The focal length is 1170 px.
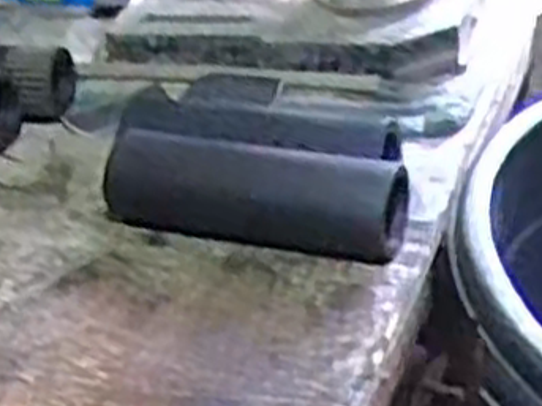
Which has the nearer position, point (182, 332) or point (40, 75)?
point (182, 332)

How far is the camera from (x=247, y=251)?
680mm

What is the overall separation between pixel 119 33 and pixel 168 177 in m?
0.261

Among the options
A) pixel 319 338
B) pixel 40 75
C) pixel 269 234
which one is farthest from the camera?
pixel 40 75

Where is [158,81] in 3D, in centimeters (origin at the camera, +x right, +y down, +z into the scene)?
(-8.4, -9.1, 86.7)

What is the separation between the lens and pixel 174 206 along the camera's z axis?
69.8cm

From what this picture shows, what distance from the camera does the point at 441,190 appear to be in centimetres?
72.3

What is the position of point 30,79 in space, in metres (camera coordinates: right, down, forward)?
(-0.174, -0.089, 0.843)

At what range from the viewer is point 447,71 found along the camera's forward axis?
0.835m

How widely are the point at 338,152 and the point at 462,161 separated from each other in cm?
11.1

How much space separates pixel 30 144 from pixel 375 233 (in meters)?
0.302

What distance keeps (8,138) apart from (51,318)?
0.235 m

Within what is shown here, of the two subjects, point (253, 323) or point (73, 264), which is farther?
point (73, 264)

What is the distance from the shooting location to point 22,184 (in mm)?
784

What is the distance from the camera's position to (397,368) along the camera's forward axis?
2.038ft

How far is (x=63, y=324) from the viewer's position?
24.90 inches

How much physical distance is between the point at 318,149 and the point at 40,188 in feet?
0.665

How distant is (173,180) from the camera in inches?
27.36

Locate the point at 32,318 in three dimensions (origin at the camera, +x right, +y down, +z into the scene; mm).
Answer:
(-131, 63, 640)

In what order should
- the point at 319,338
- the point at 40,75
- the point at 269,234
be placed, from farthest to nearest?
the point at 40,75
the point at 269,234
the point at 319,338

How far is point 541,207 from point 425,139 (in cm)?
15.4

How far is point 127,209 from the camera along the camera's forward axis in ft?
2.336
